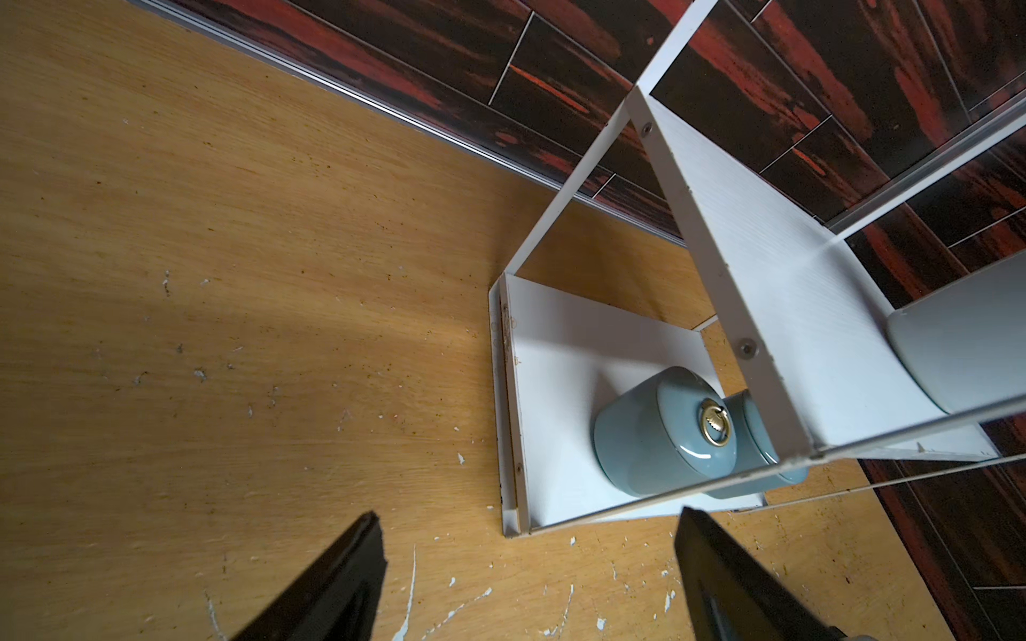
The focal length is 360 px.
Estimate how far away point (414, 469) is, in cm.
24.3
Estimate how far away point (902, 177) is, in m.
0.64
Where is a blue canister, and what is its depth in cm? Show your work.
Position in the image: (660, 450)
Opposite edges: (596, 454), (727, 412)
Size in pixels = sqrt((727 - 596)**2 + (454 - 412)**2) = 138 px
True size ~ 9.5 cm
Depth = focal length * true size / size in pixels = 360 * 9.5 / 138 = 24.8 cm
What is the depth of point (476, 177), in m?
0.44
